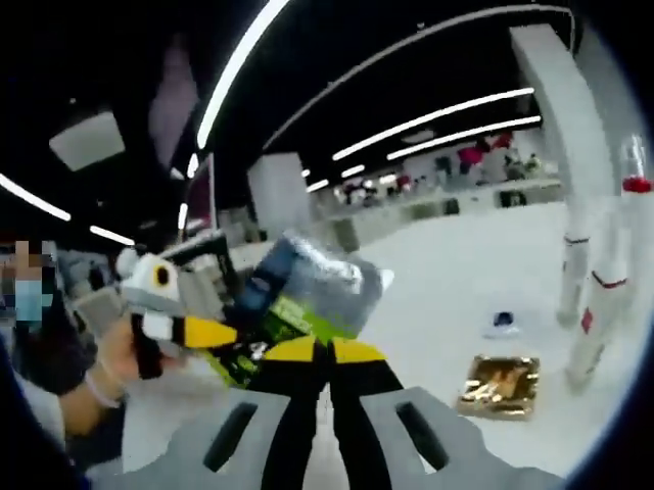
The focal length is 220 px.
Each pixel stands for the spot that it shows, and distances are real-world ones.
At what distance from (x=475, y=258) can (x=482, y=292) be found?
14.4cm

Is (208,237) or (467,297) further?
(208,237)

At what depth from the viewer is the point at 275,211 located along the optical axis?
4.231m

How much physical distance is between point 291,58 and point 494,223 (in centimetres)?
282.5

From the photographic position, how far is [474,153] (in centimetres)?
342.5

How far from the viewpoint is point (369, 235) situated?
2.859 m

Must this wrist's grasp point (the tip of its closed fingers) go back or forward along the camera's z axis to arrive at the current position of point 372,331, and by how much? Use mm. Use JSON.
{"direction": "forward", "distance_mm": 124}

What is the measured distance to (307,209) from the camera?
173.28 inches

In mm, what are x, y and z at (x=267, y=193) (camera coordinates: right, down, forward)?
(-1173, -1030, 4236)

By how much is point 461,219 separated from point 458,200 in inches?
57.91

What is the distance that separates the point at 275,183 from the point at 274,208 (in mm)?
536

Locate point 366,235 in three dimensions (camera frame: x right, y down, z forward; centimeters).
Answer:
(55.6, -11.6, 288.2)

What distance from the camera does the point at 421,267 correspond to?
407mm

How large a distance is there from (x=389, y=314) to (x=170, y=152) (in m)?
0.898

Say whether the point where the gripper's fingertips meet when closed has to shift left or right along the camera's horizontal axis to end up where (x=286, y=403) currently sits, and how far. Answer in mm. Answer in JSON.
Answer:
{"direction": "left", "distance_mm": 24}

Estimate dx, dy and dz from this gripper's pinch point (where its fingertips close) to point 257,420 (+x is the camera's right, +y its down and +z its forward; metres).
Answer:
(-0.031, -0.004, -0.082)

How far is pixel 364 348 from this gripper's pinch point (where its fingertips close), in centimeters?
3.5

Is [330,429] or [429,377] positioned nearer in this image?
[330,429]

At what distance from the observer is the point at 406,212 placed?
2641 millimetres

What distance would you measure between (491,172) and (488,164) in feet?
0.467

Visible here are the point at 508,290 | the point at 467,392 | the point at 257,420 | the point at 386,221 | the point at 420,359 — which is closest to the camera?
the point at 257,420

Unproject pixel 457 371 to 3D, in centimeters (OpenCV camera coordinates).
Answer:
(11.5, 11.0, 13.8)

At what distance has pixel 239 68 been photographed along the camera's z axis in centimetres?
154.0

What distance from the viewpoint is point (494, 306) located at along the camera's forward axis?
196 mm

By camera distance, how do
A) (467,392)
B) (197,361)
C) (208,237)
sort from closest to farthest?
(467,392), (197,361), (208,237)

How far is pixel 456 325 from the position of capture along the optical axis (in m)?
0.201

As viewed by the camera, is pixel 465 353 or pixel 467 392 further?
pixel 465 353
